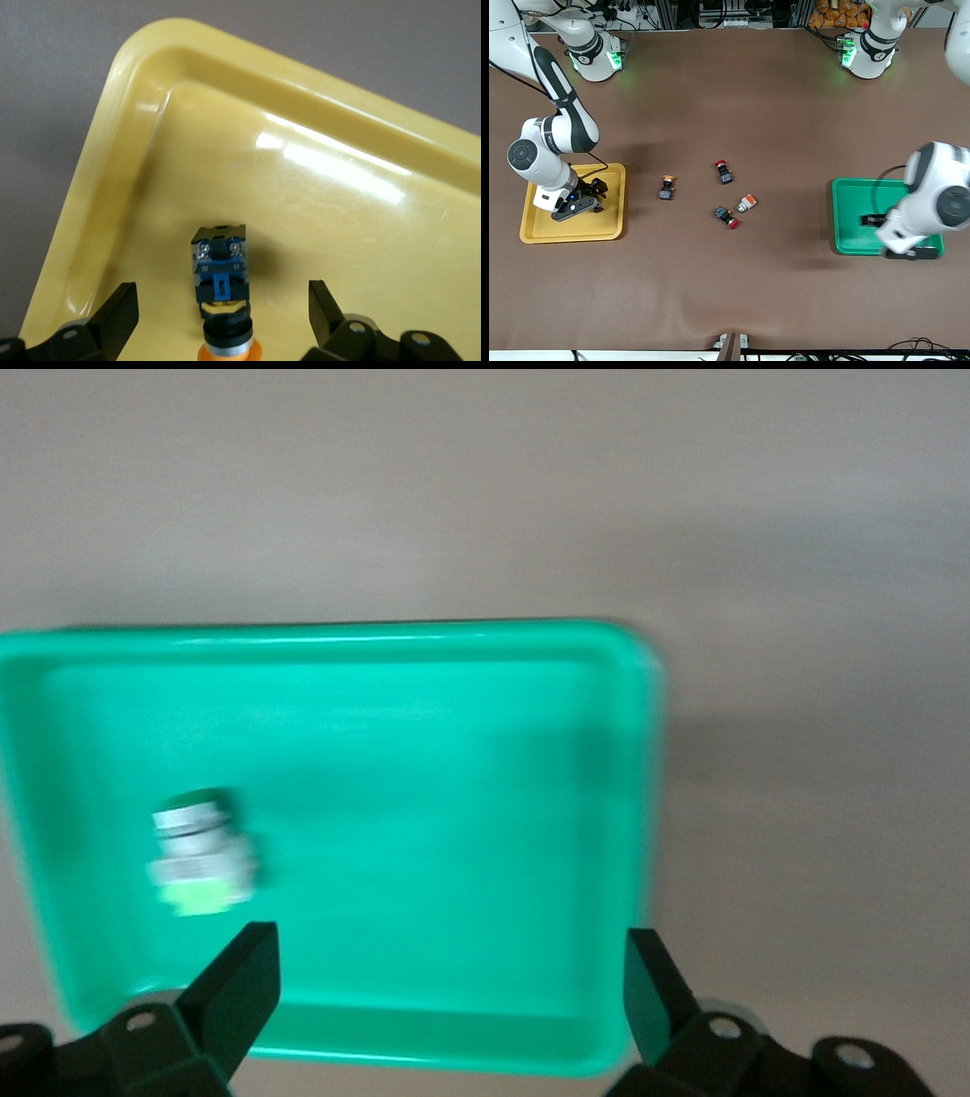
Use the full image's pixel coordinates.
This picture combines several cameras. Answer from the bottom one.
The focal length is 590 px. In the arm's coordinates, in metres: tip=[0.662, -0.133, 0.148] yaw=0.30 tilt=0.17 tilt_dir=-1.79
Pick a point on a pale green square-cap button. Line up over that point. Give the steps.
Pale green square-cap button: at (195, 856)
Spot straight below the gripper: (493, 792)
Gap right in the picture ~ -0.156 m
Gap up in the picture ~ -0.030 m
Picture right, in the arm's axes = (cos(yaw), sin(yaw)) = (cos(0.30), sin(0.30)) = (0.955, 0.296)
Picture up, in the arm's axes = (-sin(yaw), cos(yaw)) = (-0.296, 0.955)
Move = gap right * picture right + gap up * picture up = -0.156 * (0.955, 0.296) + (-0.030) * (-0.296, 0.955) = (-0.140, -0.075) m
Target = tip + move = (0.662, -0.133) + (-0.140, -0.075) = (0.522, -0.208) m
Distance to move = sqrt((-0.140)**2 + (-0.075)**2) = 0.159 m
Lined up before moving (within 0.02 m)? 0.159 >= 0.02, so no
